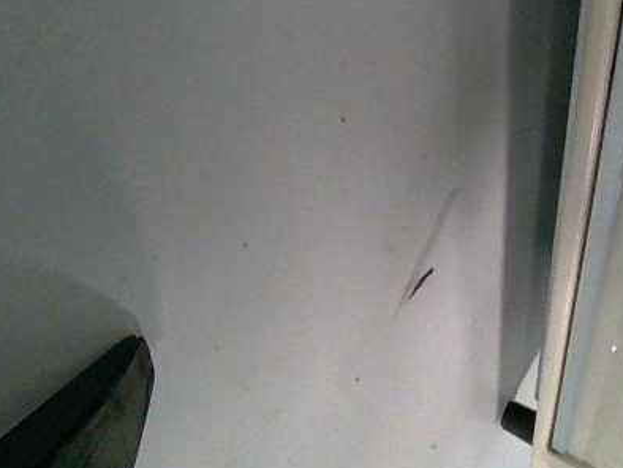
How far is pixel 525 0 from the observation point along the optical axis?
0.180 m

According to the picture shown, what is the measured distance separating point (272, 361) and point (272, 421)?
1.7 cm

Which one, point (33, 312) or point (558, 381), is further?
point (558, 381)

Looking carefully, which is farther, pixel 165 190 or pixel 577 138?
pixel 577 138

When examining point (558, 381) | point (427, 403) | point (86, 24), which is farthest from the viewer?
point (558, 381)

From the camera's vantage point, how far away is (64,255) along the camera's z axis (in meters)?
0.084

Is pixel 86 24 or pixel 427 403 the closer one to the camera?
pixel 86 24

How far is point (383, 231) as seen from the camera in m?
0.154

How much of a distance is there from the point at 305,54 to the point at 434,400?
6.35 inches

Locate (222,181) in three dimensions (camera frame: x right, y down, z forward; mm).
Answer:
(-14, -9, 103)

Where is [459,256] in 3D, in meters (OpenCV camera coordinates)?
(0.048, 0.007, 0.204)

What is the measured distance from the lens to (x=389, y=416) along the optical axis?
20.0 cm

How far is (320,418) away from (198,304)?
67 millimetres

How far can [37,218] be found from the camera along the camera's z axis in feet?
0.261

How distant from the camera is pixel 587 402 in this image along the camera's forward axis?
25.3cm

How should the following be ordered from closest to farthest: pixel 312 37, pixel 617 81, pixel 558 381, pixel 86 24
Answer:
1. pixel 86 24
2. pixel 312 37
3. pixel 617 81
4. pixel 558 381

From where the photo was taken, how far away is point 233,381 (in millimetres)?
125

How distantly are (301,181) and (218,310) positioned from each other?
0.093ft

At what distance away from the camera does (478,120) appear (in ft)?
0.591

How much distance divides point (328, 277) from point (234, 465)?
44 millimetres

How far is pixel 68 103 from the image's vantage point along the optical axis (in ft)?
0.253

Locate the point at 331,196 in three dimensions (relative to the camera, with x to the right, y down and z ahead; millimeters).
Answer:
(4, -8, 131)
